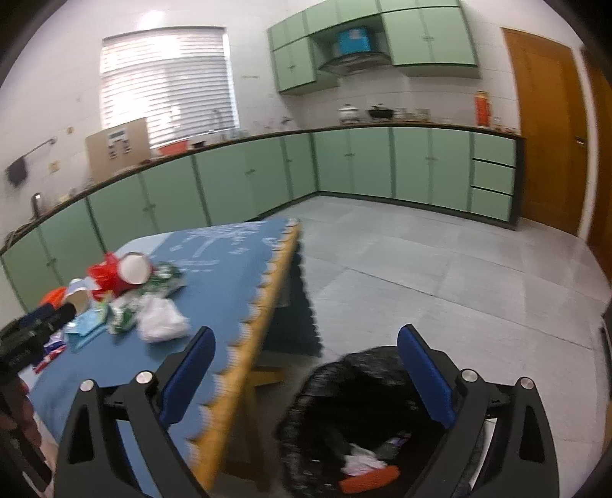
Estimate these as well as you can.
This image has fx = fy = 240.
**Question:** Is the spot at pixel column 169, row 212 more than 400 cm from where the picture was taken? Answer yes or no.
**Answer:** No

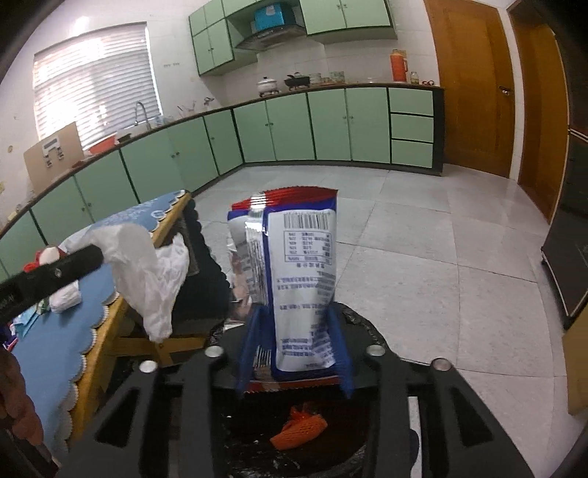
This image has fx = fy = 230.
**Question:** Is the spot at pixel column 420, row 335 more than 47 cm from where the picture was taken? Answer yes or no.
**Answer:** Yes

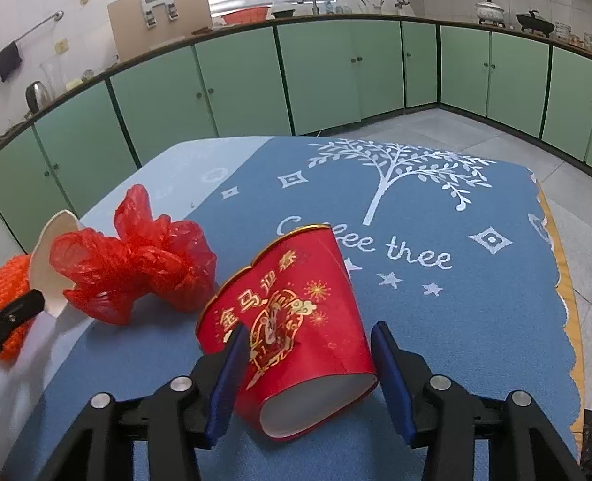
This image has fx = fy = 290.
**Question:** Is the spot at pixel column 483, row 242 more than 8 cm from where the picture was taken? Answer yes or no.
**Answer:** Yes

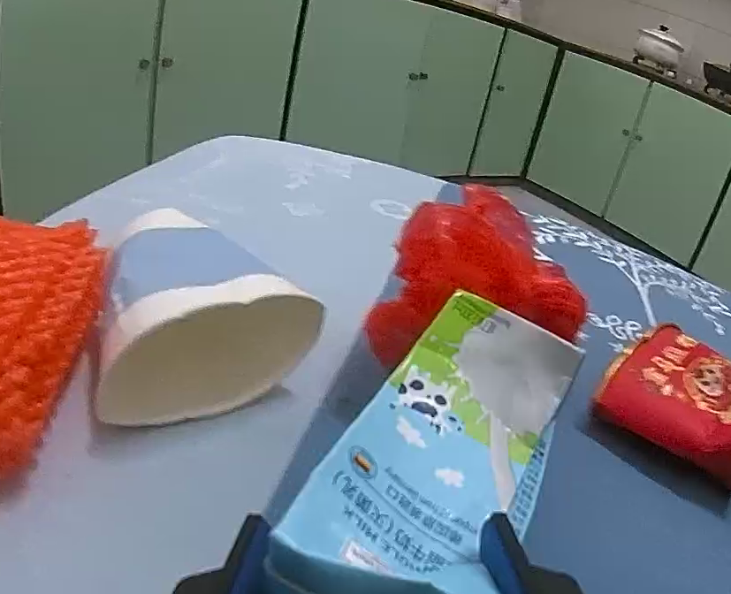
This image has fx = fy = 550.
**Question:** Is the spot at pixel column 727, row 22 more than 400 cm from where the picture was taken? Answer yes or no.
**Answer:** No

